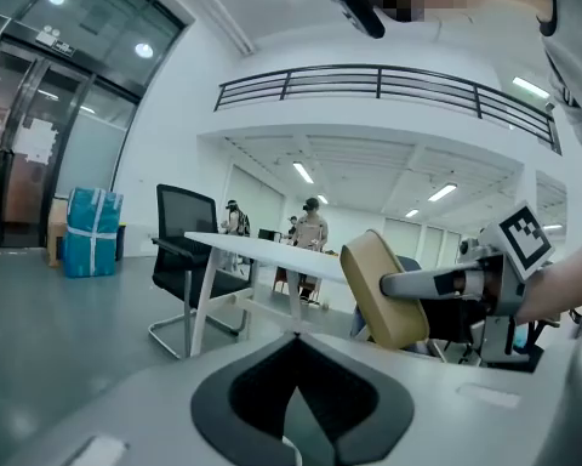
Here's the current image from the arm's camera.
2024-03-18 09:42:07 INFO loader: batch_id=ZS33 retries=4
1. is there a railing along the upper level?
yes, a dark railing runs along the upper level.
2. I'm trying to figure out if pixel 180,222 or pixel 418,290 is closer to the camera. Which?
pixel 418,290
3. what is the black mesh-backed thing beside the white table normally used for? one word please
sitting
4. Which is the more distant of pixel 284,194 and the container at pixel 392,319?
pixel 284,194
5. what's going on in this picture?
a gripper holds a tan container near a white table in a big white room, with a few people standing in the background.
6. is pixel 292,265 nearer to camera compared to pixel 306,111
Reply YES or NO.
YES
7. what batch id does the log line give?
batch id ZS33
